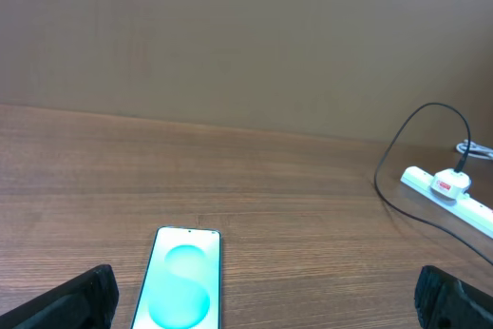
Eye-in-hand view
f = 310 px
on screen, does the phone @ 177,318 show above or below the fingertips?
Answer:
Below.
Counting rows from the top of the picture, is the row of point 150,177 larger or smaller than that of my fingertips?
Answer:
Smaller.
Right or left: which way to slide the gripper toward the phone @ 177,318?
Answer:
Left.
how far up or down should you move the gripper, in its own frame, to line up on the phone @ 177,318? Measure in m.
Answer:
Down: 0.145 m.
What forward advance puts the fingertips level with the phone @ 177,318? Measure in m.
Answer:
0.102 m.
